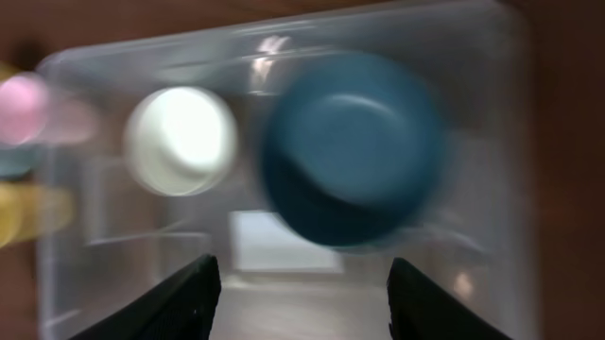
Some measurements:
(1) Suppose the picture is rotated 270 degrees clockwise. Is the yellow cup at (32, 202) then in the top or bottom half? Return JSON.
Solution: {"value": "bottom"}
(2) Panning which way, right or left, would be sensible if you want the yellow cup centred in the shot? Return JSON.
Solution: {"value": "left"}
